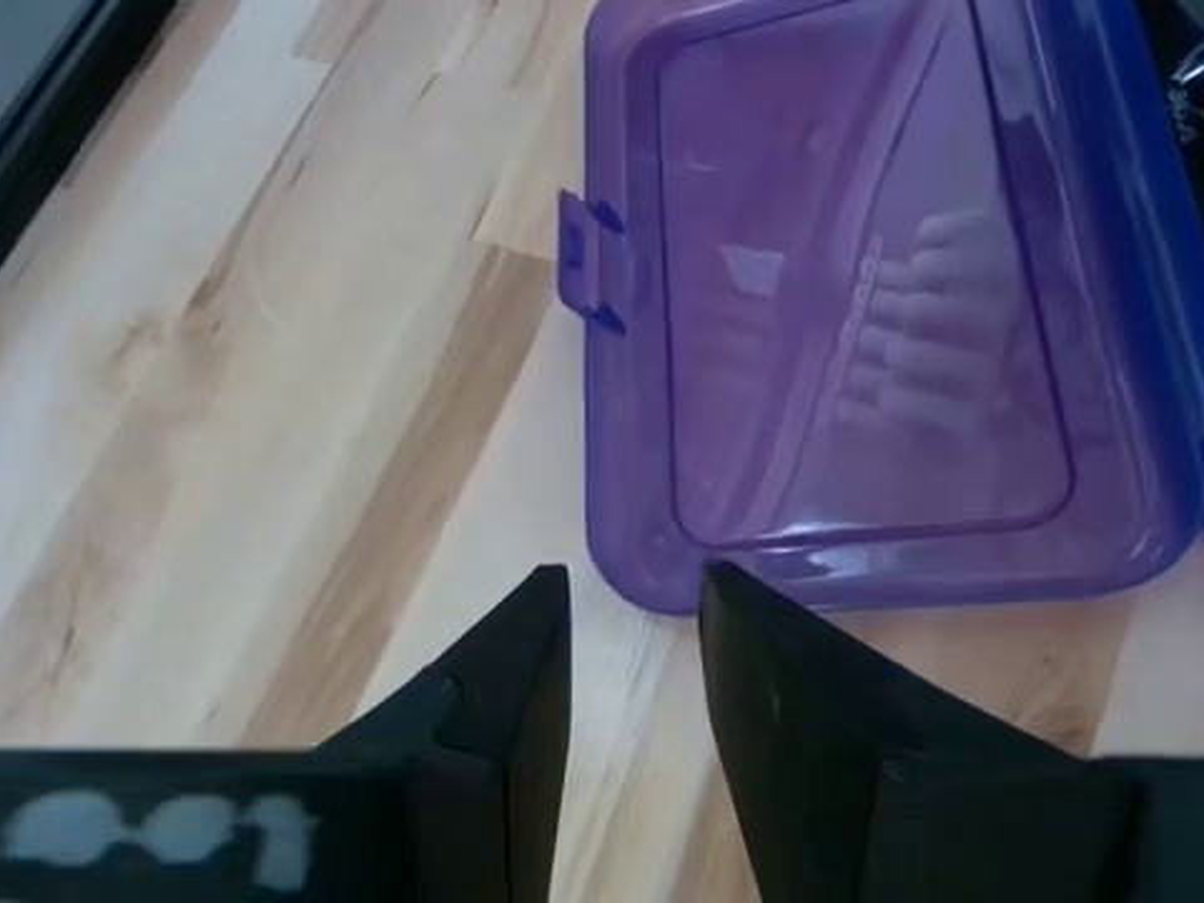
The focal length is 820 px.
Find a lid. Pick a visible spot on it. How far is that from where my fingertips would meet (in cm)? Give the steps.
Where the fingertips would meet: pixel (642, 602), depth ≈ 11.0 cm
Lid: pixel (876, 279), depth ≈ 23.7 cm
Forward = object depth - fingertip depth = 23.7 - 11.0 = 12.7 cm
Right of the fingertips ≈ 8.0 cm
Down from the fingertips ≈ -7.2 cm
Straight-line distance = √(forward² + right² + down²) = √(12.7² + 8.0² + (-7.2)²) = 16.6 cm
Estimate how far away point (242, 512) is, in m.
0.259
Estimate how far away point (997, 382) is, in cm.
21.9
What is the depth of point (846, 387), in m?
0.228
